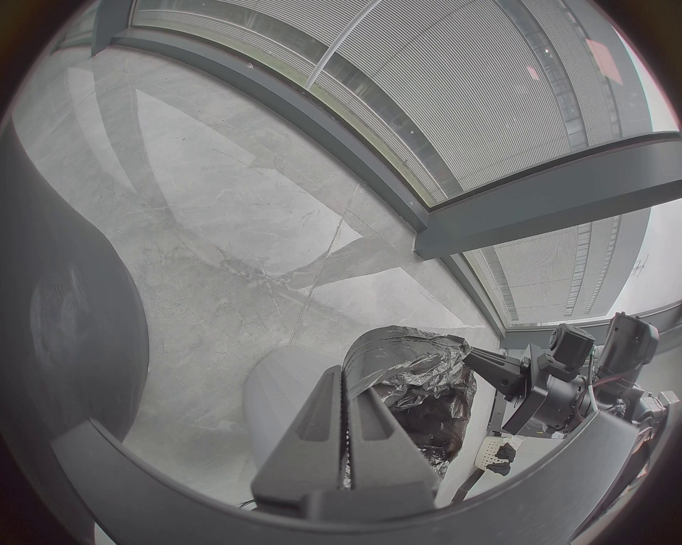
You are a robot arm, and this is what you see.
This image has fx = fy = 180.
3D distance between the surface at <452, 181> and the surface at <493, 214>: 17.2 centimetres.
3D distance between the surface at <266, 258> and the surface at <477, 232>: 49.6 centimetres.
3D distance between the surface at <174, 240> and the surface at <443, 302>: 80.6 centimetres.
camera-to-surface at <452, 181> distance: 46.8 centimetres.
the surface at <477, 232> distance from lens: 39.7 centimetres.
